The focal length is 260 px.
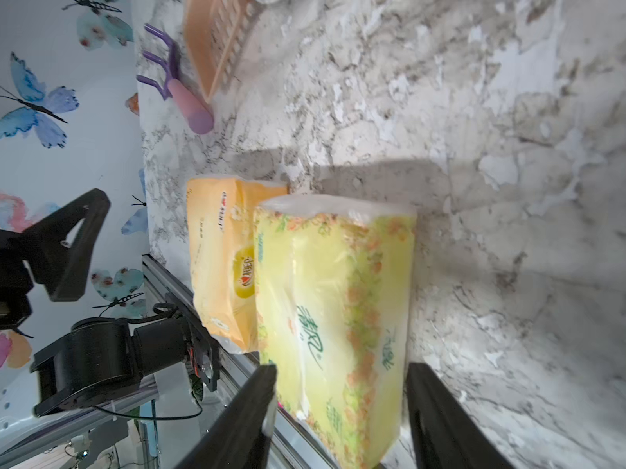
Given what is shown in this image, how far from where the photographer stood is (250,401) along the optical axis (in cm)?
7.6

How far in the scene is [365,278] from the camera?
106mm

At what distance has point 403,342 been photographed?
0.442 feet

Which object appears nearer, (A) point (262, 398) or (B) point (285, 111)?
(A) point (262, 398)

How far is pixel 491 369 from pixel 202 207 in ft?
0.709

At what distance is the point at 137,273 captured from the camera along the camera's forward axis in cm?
63.3

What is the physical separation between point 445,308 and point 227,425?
10.7 centimetres

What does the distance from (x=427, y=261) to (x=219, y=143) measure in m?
0.253

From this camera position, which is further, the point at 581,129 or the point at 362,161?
the point at 362,161

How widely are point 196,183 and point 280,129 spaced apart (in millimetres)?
82

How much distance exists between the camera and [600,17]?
79 mm

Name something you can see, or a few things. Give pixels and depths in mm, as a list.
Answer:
- yellow-green pack (335, 299): 113 mm

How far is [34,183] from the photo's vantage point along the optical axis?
0.516 m

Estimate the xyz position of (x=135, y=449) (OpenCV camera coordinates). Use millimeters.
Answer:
(-638, 728, 1015)

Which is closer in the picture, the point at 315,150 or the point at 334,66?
the point at 334,66

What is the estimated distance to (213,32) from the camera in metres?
0.269

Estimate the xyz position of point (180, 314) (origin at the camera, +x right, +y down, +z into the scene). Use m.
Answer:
(-0.200, 0.114, 0.420)

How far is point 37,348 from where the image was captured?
54.4cm
